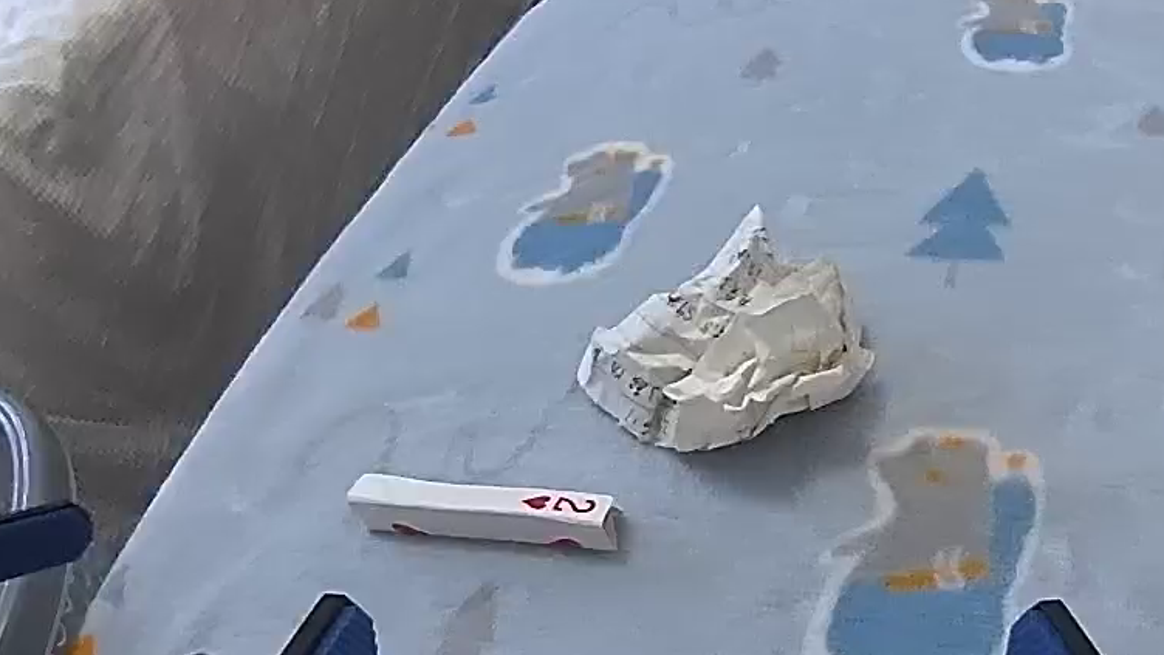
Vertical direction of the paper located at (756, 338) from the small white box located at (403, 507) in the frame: up
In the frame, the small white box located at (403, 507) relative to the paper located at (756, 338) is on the left.
